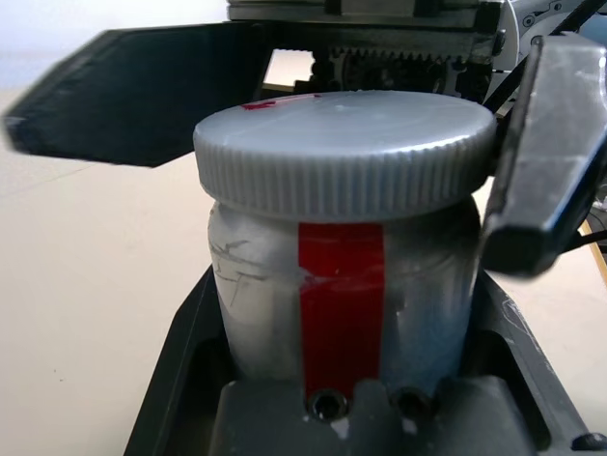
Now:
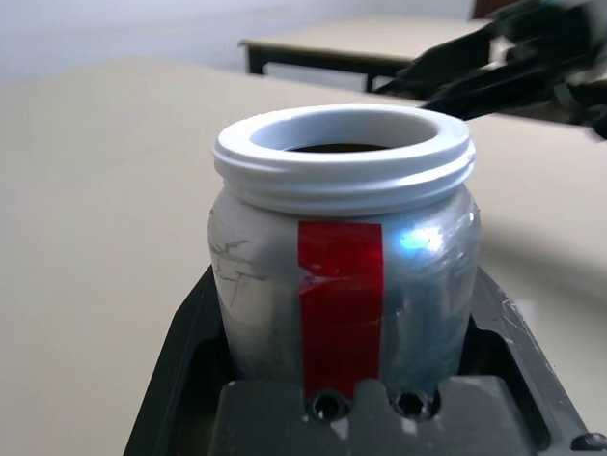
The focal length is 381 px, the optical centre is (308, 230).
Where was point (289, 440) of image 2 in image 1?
on the gripper
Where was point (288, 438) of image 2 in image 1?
on the gripper
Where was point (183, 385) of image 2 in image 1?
on the gripper
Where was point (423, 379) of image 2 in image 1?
on the gripper
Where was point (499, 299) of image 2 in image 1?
on the gripper
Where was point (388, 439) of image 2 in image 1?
on the gripper
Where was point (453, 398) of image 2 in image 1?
on the gripper
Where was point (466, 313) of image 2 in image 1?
on the gripper
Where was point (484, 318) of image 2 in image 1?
on the gripper
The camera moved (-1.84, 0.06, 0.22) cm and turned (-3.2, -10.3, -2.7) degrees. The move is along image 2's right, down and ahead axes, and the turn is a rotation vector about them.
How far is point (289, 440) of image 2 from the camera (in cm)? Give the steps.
Same point in image 1: it moves with the camera, so can't triangulate
Depth by eye ≈ 5.5 cm
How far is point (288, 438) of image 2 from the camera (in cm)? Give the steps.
Same point in image 1: it moves with the camera, so can't triangulate
Depth by eye ≈ 5.5 cm
